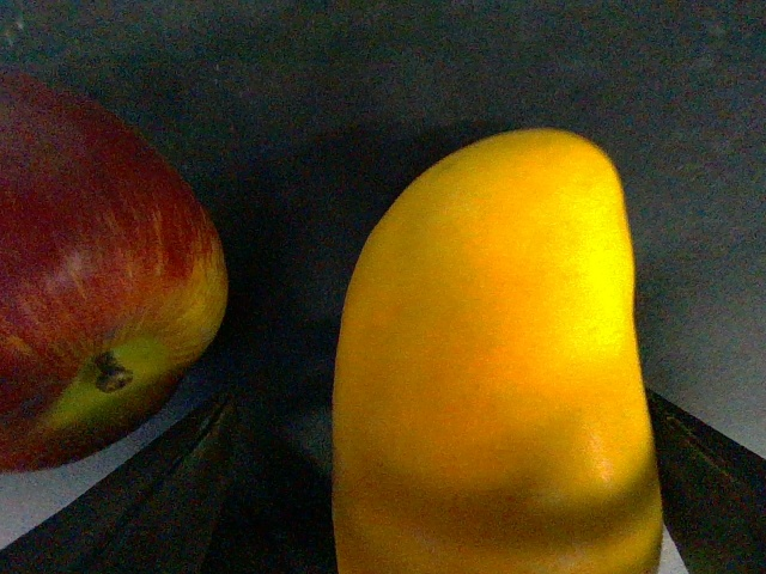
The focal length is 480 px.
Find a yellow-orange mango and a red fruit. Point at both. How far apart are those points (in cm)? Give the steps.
Yellow-orange mango: at (497, 359), depth ≈ 7.0 cm
Red fruit: at (96, 275), depth ≈ 7.8 cm
Offset in the image plane ≈ 6.5 cm
Depth offset = 7.8 - 7.0 = 0.8 cm
Distance = √(offset in the image plane² + depth offset²) = √(6.5² + 0.8²) = 6.5 cm
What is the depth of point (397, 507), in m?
0.073
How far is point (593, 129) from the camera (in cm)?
11.4
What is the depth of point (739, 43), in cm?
11.1
